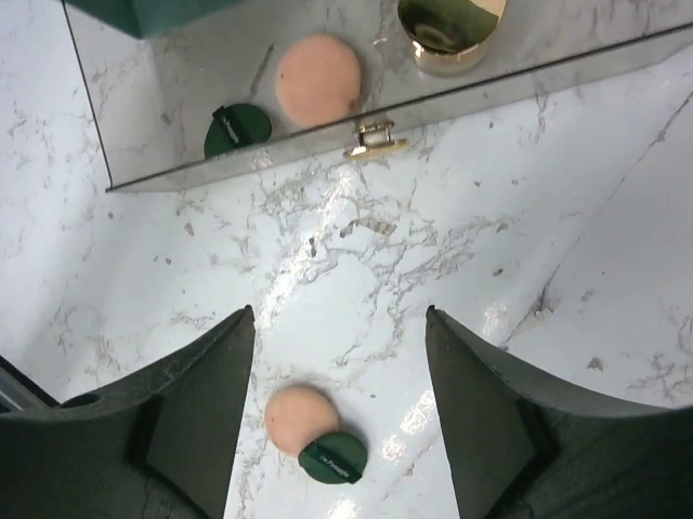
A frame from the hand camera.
Depth estimate for the dark green compact at pixel 242,124, please.
a: 0.287 m
b: 1.537 m
c: 0.503 m
d: 0.879 m
a

Does the end effector have to travel left to line up with the dark green compact at pixel 242,124?
a: Yes
b: No
a

The gold-lidded jar, relative to the gripper: left side or right side?
a: right
b: left
a

